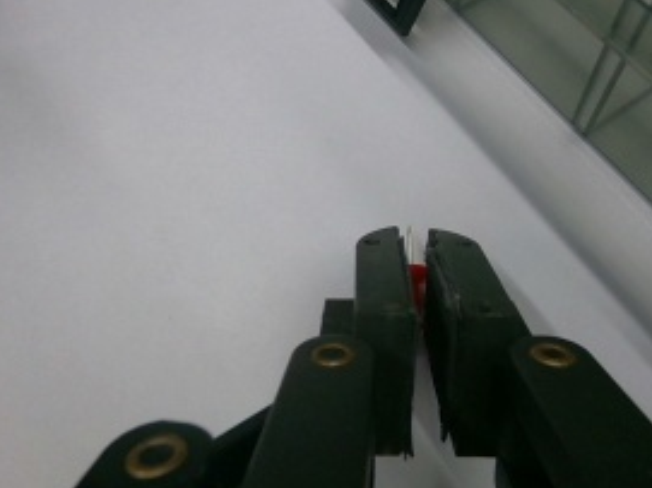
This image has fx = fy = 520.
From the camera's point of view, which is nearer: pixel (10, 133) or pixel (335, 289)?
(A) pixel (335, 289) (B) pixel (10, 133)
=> A
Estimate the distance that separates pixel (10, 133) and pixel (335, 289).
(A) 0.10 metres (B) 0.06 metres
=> A
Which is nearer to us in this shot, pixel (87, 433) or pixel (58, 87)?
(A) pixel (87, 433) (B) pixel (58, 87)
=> A
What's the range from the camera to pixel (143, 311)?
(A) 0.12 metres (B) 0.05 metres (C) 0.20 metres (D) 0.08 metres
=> A
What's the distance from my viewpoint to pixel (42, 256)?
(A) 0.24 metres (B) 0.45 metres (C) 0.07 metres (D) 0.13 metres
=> D
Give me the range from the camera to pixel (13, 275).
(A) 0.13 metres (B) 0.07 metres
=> A
